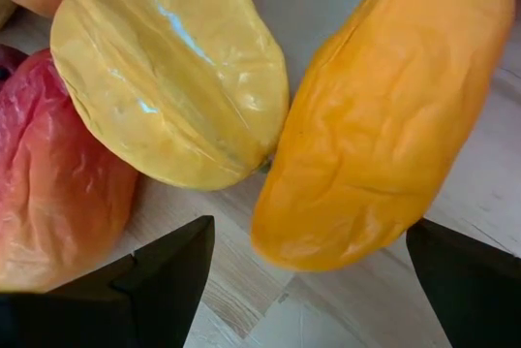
[request] In the wrist-mounted camera's picture, how far above or below the tool's aim does the red-orange wrinkled fruit at pixel (x=56, y=184) appear? Give it in inches. Leave out the unit. Count up as positive.
[reply] 0.3
[request] Can you see if the red-orange wrinkled fruit at pixel (x=56, y=184) is left of the fingertips? (Y/N)
[reply] Y.
[request] how far do I still have to push forward to be even with the red-orange wrinkled fruit at pixel (x=56, y=184)
Give it in inches. Leave out the unit.
[reply] 0.7
